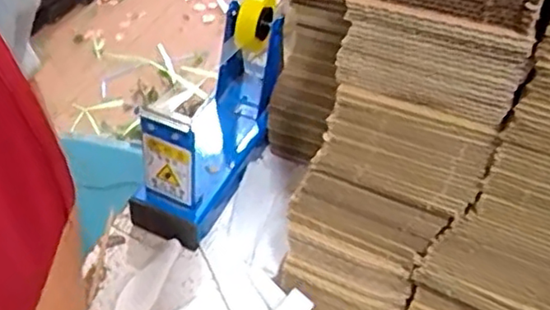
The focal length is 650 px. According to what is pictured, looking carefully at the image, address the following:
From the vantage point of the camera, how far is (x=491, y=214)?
329mm

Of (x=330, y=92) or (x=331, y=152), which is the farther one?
(x=330, y=92)

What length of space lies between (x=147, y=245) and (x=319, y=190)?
184 millimetres

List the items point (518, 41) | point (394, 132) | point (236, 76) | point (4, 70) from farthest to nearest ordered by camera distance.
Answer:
1. point (236, 76)
2. point (394, 132)
3. point (518, 41)
4. point (4, 70)

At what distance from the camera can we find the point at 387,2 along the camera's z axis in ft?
0.947

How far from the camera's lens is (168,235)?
50.8cm

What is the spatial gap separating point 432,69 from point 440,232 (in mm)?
97

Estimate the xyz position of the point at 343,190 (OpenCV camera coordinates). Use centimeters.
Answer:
(3.8, 1.9, 36.8)

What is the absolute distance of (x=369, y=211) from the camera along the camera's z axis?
371 millimetres

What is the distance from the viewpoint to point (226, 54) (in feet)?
1.801

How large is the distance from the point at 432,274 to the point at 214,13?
2.389 metres

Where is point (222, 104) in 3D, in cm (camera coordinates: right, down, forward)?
(-5.0, -4.8, 60.9)

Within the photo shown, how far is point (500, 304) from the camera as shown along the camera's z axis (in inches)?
14.48

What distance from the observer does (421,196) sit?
34.1 centimetres

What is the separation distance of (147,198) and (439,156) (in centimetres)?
25.5

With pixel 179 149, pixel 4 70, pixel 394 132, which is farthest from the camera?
pixel 179 149

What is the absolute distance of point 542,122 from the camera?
0.285m

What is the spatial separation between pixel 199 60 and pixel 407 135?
2.042m

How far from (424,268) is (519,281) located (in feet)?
0.162

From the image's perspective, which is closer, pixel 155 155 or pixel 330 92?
pixel 155 155

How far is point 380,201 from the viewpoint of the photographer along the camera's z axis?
14.17 inches

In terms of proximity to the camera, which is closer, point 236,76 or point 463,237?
point 463,237

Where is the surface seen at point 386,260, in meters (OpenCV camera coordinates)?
(0.064, 0.061, 0.390)
